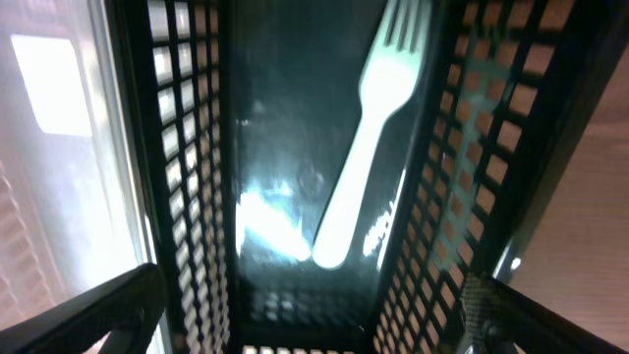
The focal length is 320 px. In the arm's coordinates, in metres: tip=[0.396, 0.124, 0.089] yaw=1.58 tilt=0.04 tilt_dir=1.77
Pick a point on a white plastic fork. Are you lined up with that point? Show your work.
White plastic fork: at (398, 47)
Going straight down, the gripper lands at: (305, 166)
Gap right in the picture: about 0.046 m
Gap up in the picture: about 0.065 m
Picture right, in the arm's axes = (cos(yaw), sin(yaw)) = (cos(1.58), sin(1.58)) = (-0.009, 1.000)
Picture up, in the arm's axes = (-sin(yaw), cos(yaw)) = (-1.000, -0.009)
Move = gap right * picture right + gap up * picture up = 0.046 * (-0.009, 1.000) + 0.065 * (-1.000, -0.009) = (-0.065, 0.045) m
New position = tip + move = (0.396, 0.124) + (-0.065, 0.045) = (0.331, 0.169) m
Distance to move = sqrt((-0.065)^2 + 0.045^2) = 0.079 m
Lined up (within 0.02 m)? 0.079 >= 0.02, so no
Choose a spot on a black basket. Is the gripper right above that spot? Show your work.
Black basket: at (503, 104)
Going straight down, the gripper lands at: (305, 166)
Gap right in the picture: about 0.067 m
Gap up in the picture: about 0.048 m
Picture right, in the arm's axes = (cos(yaw), sin(yaw)) = (cos(1.58), sin(1.58)) = (-0.009, 1.000)
Picture up, in the arm's axes = (-sin(yaw), cos(yaw)) = (-1.000, -0.009)
Move = gap right * picture right + gap up * picture up = 0.067 * (-0.009, 1.000) + 0.048 * (-1.000, -0.009) = (-0.049, 0.067) m
New position = tip + move = (0.396, 0.124) + (-0.049, 0.067) = (0.347, 0.191) m
Distance to move = sqrt((-0.049)^2 + 0.067^2) = 0.083 m
Lined up (within 0.02 m)? 0.083 >= 0.02, so no
